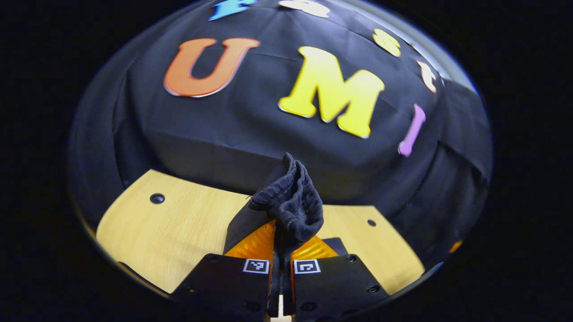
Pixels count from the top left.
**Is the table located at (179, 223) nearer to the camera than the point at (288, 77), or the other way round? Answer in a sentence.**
Of the two, the point at (288, 77) and the table located at (179, 223), the one nearest the camera is the table located at (179, 223).

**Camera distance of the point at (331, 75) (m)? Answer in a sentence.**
The distance between the lens and the point at (331, 75) is 0.361 m.

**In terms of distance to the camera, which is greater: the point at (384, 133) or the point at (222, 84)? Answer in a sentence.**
Of the pair the point at (384, 133) and the point at (222, 84), the one farther out is the point at (384, 133).

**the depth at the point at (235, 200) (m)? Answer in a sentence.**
The distance from the camera to the point at (235, 200) comes out to 0.420 m.

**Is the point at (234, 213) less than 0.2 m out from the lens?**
No

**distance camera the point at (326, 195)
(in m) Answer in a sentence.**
As far as I can tell, the point at (326, 195) is 0.571 m from the camera.

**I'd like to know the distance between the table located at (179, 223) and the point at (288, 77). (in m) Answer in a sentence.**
Measured point to point, the table located at (179, 223) and the point at (288, 77) are 0.538 m apart.

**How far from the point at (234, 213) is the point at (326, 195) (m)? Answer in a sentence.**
The Euclidean distance from the point at (326, 195) to the point at (234, 213) measures 0.378 m.

